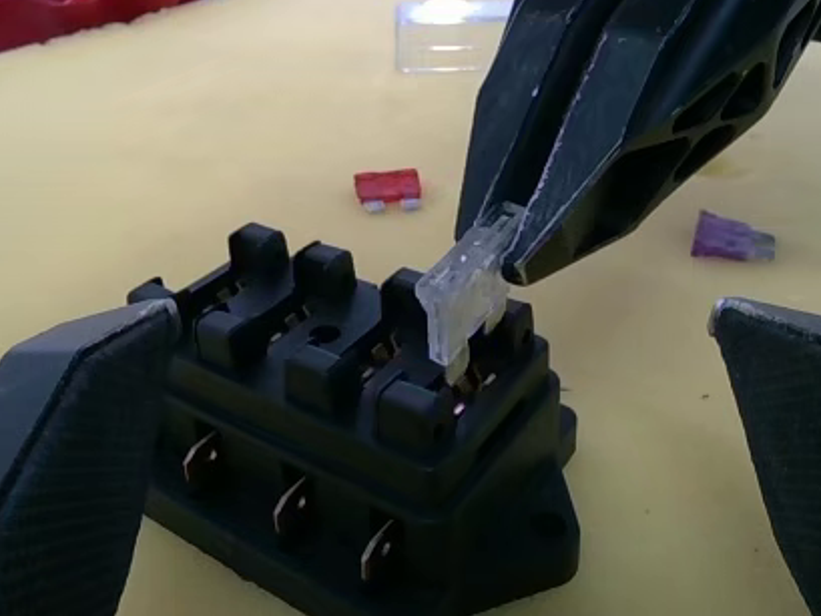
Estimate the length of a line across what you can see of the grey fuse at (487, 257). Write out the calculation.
Physical size ≈ 2.1 cm
Edge pixels: (427, 346), (522, 207)
Size in the image = √((522 - 427)² + (346 - 207)²) = 168 px
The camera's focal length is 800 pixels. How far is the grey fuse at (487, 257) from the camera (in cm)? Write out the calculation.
Depth = focal length · physical size / size in the image = 800 · 2.1 / 168 = 10.0 cm
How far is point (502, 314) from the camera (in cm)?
10.9
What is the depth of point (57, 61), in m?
0.411
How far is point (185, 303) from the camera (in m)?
0.131
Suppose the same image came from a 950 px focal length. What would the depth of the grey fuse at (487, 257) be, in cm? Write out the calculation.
Depth = focal length · physical size / size in the image = 950 · 2.1 / 168 = 11.9 cm
